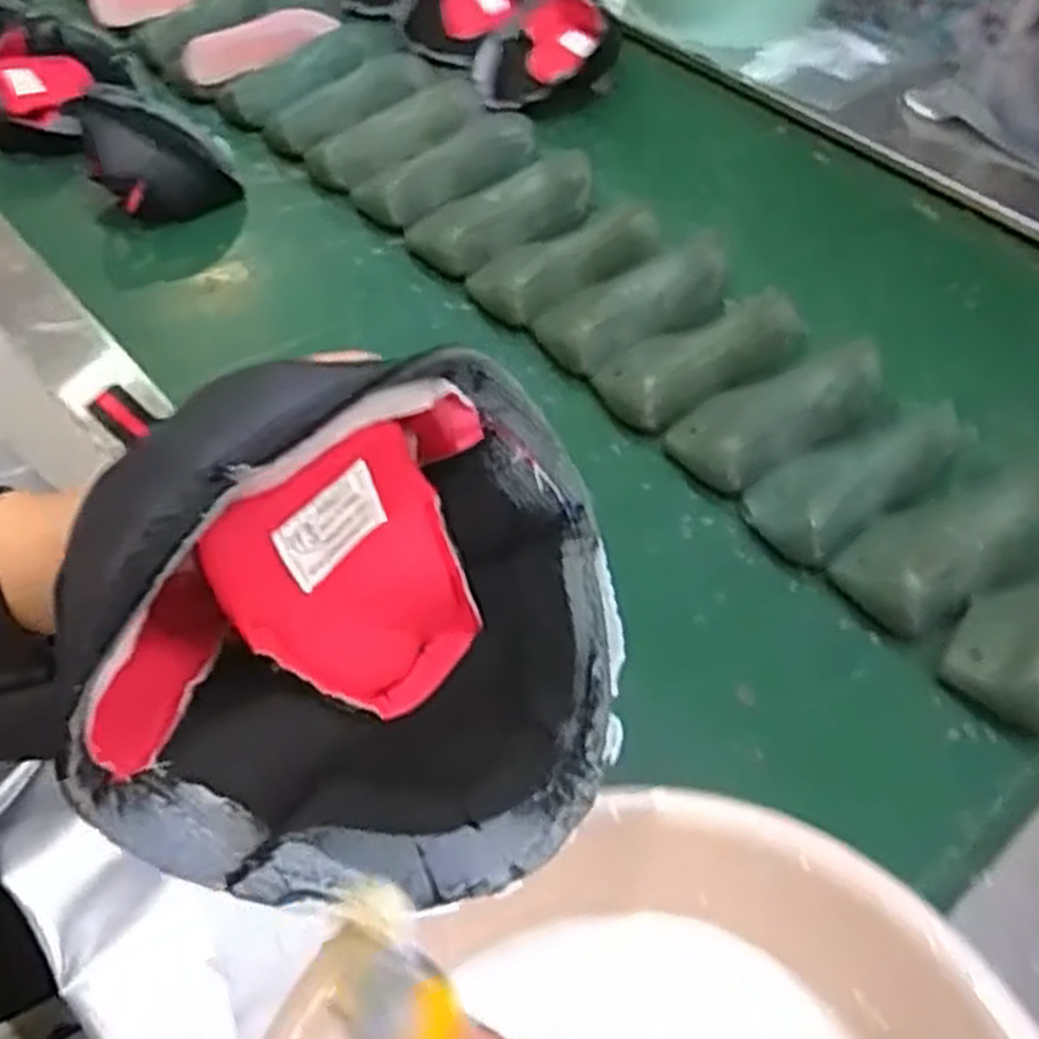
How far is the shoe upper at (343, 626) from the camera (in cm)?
30.7
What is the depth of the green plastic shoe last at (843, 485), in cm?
74.3
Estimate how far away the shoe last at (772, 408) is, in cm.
77.4
